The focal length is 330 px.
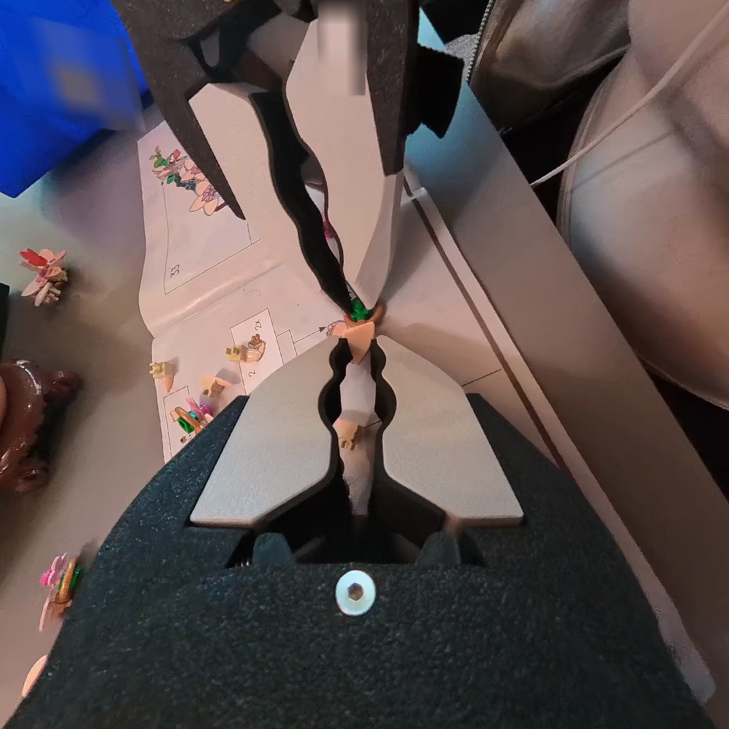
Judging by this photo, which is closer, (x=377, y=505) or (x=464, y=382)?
(x=377, y=505)

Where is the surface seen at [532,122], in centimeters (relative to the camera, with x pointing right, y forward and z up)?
(12.7, 25.4, 18.3)

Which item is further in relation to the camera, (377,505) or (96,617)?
(377,505)

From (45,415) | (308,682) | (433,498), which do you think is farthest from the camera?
(45,415)

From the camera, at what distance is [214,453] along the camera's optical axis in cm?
7.7

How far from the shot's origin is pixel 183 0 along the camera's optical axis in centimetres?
9.1

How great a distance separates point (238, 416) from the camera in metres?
0.087

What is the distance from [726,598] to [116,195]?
0.394 m

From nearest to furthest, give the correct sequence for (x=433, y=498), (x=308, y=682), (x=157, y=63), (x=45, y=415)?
(x=308, y=682) → (x=433, y=498) → (x=157, y=63) → (x=45, y=415)

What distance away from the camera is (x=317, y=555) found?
13.3 cm

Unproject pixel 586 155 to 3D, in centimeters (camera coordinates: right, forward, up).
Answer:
(13.0, 19.9, 12.3)

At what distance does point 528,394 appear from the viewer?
0.406ft

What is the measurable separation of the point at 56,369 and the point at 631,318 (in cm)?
36.7

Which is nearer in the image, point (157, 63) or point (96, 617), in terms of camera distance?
point (96, 617)

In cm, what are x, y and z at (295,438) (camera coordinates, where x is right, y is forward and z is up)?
(-1.7, 8.1, -1.8)

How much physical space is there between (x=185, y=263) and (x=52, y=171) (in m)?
0.253

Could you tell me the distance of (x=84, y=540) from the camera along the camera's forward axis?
17.6 cm

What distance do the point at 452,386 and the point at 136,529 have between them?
0.081 meters

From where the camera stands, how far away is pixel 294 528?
68 millimetres

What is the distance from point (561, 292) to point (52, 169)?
44.9 cm

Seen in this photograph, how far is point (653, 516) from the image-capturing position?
4.10 inches

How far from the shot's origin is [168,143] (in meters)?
0.253

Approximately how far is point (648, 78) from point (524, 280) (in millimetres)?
89
